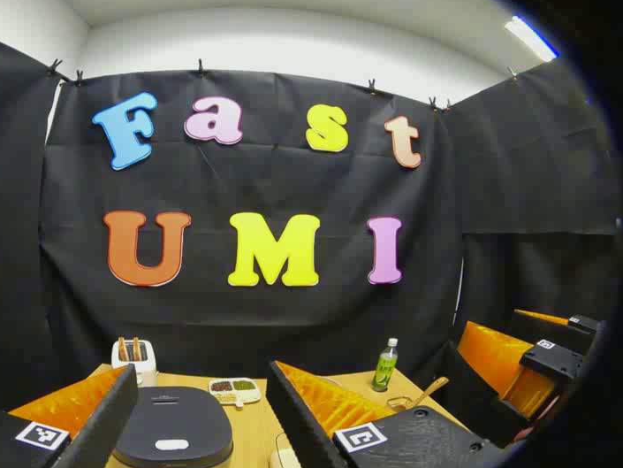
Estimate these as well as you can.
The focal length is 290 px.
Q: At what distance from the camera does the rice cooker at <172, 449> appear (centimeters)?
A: Roughly 23.5 cm from the viewpoint.
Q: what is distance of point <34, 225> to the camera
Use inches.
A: I'd say 24.0 in.
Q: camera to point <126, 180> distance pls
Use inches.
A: It's roughly 32.8 in from the lens.
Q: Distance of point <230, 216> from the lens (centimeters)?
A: 95.6 cm or so.
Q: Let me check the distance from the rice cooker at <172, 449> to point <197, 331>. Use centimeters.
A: Close to 67.3 cm.
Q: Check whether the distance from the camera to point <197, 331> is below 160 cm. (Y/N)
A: Y
